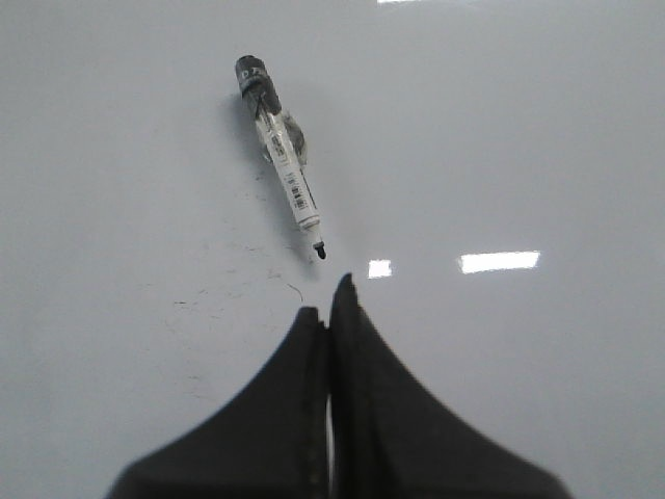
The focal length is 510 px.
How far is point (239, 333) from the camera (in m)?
0.33
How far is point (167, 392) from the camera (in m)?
0.32
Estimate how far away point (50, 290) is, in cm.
32.9
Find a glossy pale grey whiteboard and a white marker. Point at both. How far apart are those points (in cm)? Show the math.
Glossy pale grey whiteboard: at (490, 125), depth: about 34.5 cm
White marker: at (281, 134), depth: about 31.7 cm
Gap in the image plane: about 13.9 cm
Depth gap = 34.5 - 31.7 = 2.8 cm
Total distance = sqrt(gap in the image plane^2 + depth gap^2) = sqrt(13.9^2 + 2.8^2) = 14.2 cm
